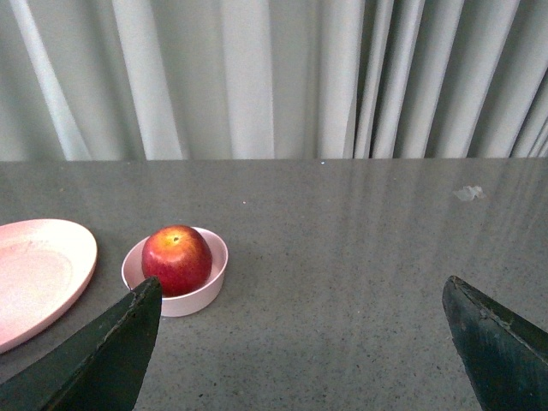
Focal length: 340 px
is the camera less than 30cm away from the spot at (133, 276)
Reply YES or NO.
NO.
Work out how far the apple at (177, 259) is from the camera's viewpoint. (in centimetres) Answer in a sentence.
The z-distance from the camera to the apple at (177, 259) is 35.6cm.
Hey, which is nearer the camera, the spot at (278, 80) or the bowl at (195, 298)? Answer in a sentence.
Comparing the spot at (278, 80) and the bowl at (195, 298), the smaller distance from the camera belongs to the bowl at (195, 298).
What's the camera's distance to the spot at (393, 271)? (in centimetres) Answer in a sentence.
The camera's distance to the spot at (393, 271) comes out to 43.2cm.
